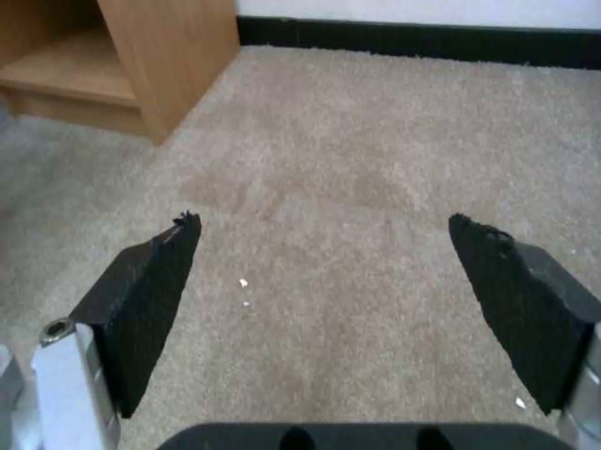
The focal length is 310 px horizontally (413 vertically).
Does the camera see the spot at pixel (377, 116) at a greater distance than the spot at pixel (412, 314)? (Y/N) Y
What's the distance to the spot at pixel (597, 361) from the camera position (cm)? ~6.9 centimetres
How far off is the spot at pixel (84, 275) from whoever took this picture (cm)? ~38.7 centimetres
